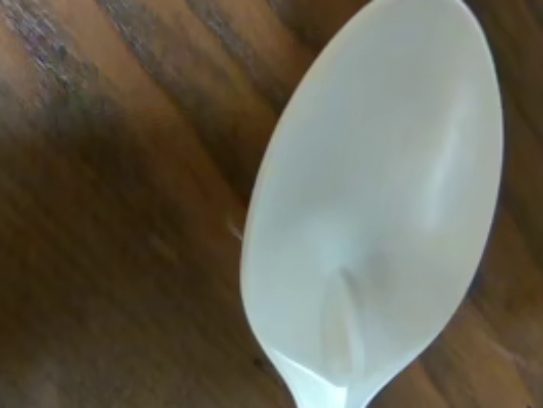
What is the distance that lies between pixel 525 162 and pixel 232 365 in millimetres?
60

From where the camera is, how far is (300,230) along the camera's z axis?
0.103m

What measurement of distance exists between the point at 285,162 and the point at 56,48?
0.037m

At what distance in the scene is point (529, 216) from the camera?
0.120 m

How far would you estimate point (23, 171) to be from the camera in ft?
0.318

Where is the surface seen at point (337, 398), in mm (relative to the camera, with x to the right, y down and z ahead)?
(11, 32, 112)

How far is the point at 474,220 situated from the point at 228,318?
4.3 centimetres

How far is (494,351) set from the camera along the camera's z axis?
12.4 centimetres

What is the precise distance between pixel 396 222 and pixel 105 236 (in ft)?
0.151

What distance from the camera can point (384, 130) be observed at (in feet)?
0.339

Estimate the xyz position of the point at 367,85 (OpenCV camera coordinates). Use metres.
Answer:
(0.014, -0.017, 0.101)

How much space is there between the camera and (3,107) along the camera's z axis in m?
0.094

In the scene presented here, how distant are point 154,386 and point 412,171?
0.055 metres

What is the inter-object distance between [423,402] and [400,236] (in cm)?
3.4

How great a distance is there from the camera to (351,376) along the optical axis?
11.1 cm

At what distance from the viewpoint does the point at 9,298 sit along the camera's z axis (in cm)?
10.1

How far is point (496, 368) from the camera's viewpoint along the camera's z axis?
125mm

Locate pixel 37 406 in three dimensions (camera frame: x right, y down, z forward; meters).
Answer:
(-0.039, 0.034, 0.106)
